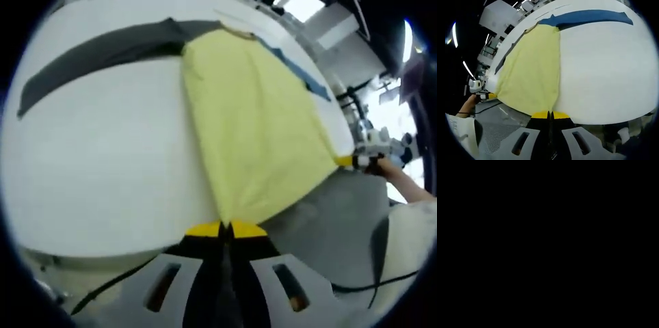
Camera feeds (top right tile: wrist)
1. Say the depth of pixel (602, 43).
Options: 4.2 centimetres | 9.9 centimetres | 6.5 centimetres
9.9 centimetres
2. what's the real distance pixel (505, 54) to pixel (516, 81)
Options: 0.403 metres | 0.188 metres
0.403 metres
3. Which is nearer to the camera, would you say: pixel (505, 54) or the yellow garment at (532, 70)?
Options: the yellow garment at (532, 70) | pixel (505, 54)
the yellow garment at (532, 70)
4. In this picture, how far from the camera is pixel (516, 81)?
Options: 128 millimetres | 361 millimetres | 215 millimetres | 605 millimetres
215 millimetres
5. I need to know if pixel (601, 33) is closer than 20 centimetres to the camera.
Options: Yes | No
Yes
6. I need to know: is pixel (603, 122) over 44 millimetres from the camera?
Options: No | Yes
Yes
